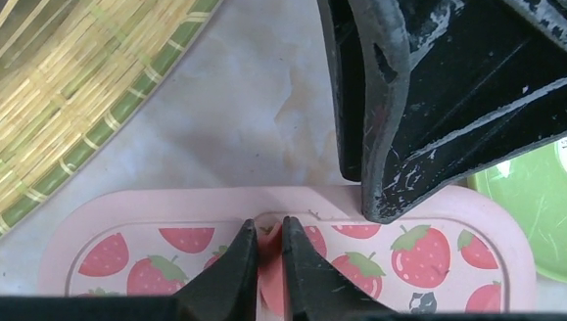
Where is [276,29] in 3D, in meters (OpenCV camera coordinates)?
(-0.003, -0.064, 0.210)

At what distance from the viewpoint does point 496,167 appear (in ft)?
0.657

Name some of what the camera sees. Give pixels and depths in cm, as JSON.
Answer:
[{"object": "strawberry-print lid", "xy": [429, 256], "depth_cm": 15.7}, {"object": "yellow mat", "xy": [96, 56], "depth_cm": 20.1}]

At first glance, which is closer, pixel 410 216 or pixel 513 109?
pixel 513 109

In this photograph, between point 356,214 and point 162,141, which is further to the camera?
point 162,141

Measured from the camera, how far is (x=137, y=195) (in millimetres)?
153

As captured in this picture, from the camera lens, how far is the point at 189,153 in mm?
209

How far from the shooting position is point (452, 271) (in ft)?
0.518

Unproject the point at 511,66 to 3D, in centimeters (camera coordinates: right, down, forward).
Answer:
(5.4, -2.3, 10.2)

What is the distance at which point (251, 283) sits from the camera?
3.48 inches

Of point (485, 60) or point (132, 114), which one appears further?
point (132, 114)

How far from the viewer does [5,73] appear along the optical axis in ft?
0.602

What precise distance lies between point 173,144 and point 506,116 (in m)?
0.148

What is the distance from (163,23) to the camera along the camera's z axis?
0.196 meters

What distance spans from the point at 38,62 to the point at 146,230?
11.1 centimetres

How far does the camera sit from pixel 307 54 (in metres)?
0.210

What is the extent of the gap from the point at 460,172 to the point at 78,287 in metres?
0.139

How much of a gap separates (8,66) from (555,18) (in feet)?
0.653
